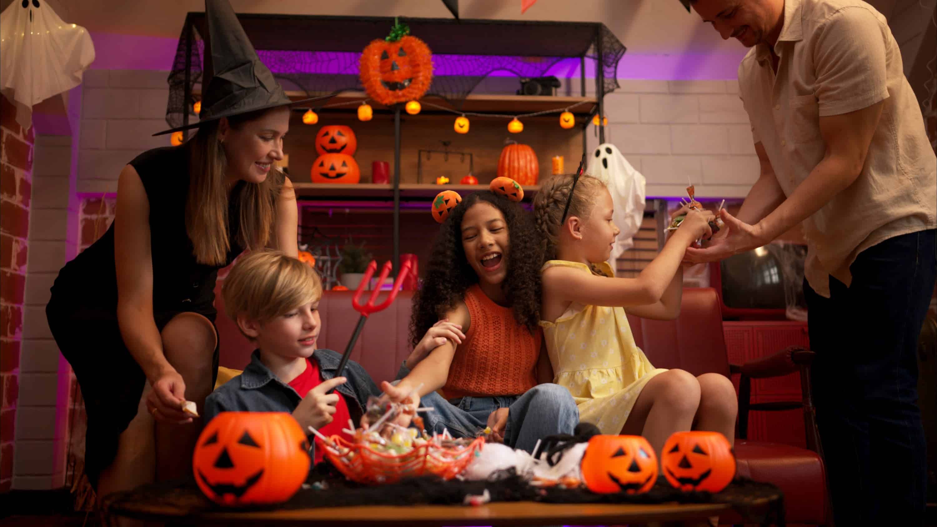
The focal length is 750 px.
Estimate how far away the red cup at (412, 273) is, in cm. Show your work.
Edges: (409, 253), (411, 291)
Real size ≈ 18.1 cm
Size in the image = √((411 - 409)² + (291 - 253)²) = 38 px
Depth = focal length × real size / size in the image = 750 × 18.1 / 38 = 357.2 cm
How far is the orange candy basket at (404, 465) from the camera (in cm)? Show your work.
Edges: (321, 450), (482, 448)
Real size ≈ 24.1 cm
Size in the image = √((482 - 321)² + (450 - 448)²) = 161 px
Depth = focal length × real size / size in the image = 750 × 24.1 / 161 = 112.3 cm
